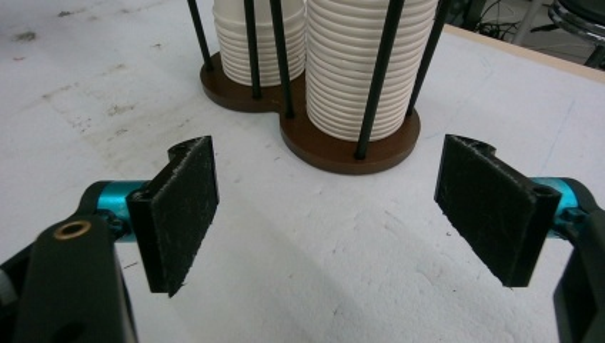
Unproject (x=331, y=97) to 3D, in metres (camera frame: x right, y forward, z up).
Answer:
(0.019, 0.198, 0.047)

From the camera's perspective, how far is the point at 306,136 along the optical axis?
0.726 feet

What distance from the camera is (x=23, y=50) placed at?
330mm

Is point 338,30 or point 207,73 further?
point 207,73

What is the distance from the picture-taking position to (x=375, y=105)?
0.579ft

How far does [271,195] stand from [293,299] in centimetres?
6.8

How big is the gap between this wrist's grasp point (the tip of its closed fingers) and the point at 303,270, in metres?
0.072

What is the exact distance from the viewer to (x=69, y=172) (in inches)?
8.37

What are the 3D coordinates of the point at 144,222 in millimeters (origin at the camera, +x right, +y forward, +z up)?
(-36, 70, -12)

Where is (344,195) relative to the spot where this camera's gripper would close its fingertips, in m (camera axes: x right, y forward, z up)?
(0.018, 0.088, -0.009)

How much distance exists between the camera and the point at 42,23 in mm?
376

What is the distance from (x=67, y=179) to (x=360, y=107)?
0.659 feet

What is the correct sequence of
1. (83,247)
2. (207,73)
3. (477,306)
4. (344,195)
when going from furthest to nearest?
(207,73), (344,195), (477,306), (83,247)

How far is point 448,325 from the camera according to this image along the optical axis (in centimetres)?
14.8

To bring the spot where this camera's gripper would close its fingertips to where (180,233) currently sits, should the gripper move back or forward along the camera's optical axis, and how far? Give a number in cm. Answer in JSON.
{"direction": "back", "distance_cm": 3.0}

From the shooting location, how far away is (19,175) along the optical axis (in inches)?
8.32

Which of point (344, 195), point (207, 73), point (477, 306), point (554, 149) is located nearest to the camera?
point (477, 306)

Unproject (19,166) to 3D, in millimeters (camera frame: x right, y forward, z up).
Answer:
(-199, 217, 3)

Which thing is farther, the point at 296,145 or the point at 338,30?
the point at 296,145

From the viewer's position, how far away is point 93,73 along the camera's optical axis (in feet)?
0.982

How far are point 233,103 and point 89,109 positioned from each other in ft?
0.407

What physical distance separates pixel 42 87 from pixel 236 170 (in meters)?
0.219

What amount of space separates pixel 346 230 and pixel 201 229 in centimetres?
10.4

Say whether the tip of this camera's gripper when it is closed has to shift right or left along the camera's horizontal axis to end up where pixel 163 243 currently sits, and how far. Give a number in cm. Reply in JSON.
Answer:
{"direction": "left", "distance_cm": 4.2}

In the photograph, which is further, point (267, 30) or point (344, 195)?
point (267, 30)

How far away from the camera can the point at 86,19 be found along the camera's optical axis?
0.384 metres
